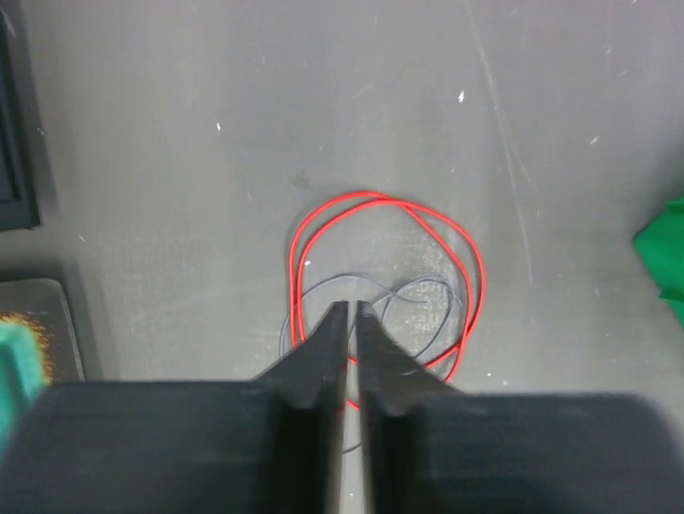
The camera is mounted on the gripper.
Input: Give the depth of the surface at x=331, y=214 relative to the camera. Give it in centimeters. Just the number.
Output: 29.3
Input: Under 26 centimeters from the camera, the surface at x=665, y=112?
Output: No.
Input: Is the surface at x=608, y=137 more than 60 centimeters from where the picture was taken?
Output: No.
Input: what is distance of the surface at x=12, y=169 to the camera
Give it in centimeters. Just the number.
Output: 22.9
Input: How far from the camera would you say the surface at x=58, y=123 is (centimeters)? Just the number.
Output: 25.8
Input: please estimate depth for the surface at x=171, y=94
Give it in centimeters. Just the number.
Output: 26.6
